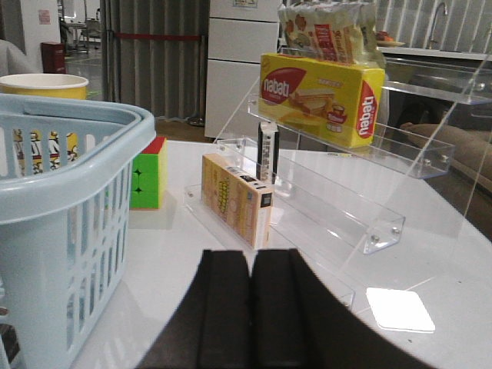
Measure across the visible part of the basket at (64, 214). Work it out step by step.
Physical size ~ 23.8 cm
Edges: (77, 100), (77, 354)
Apparent size = 354 - 100 = 254 px
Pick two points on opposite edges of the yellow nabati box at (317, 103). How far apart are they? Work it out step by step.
Physical size ~ 9.2 cm
Edges: (313, 134), (323, 60)
Apparent size = sqrt((323 - 313)**2 + (134 - 60)**2) = 75 px
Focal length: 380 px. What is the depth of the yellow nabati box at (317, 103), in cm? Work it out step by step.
Depth = focal length * physical size / apparent size = 380 * 9.2 / 75 = 46.6 cm
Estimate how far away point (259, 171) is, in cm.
51.0
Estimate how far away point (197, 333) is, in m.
0.078
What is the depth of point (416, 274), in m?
0.473
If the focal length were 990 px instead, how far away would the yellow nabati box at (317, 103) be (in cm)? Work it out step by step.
Depth = focal length * physical size / apparent size = 990 * 9.2 / 75 = 121.4 cm
